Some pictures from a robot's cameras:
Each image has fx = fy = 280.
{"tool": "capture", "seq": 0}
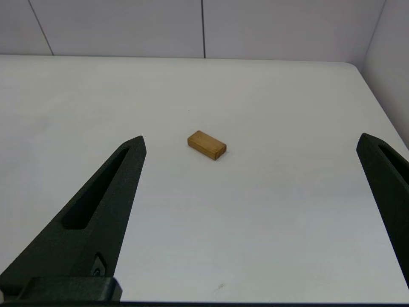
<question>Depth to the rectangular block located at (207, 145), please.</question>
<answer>Looks like 16.9 inches.</answer>
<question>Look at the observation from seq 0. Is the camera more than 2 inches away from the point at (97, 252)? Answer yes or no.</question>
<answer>yes</answer>
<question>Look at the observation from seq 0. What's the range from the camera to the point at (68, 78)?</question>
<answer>25.9 inches, roughly.</answer>
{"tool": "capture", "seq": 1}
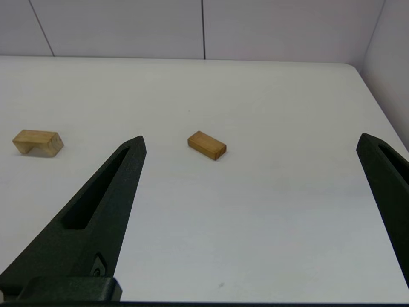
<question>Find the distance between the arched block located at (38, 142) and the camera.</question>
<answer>17.2 inches.</answer>
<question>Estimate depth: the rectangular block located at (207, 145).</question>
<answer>Depth: 16.9 inches.</answer>
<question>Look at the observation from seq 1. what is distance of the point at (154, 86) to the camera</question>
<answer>It's roughly 24.2 inches from the lens.</answer>
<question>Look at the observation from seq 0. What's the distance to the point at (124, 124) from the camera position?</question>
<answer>It's about 20.2 inches away.</answer>
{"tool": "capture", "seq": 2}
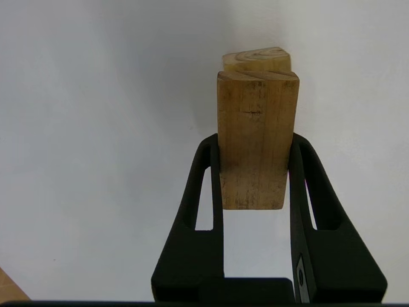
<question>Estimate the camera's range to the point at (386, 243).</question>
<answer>Its depth is about 10.0 inches.</answer>
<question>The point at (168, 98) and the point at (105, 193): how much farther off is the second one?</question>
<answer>About 1.3 inches.</answer>
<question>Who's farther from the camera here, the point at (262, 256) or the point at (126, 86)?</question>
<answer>The more distant is the point at (262, 256).</answer>
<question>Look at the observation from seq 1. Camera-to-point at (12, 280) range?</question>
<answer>Around 2.6 inches.</answer>
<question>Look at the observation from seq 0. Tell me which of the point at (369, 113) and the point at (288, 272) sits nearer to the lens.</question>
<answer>The point at (288, 272), by the look of it.</answer>
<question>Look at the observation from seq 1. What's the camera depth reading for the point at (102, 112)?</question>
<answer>It's about 21.5 inches away.</answer>
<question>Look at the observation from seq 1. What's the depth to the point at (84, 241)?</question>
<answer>I'd estimate 2.9 inches.</answer>
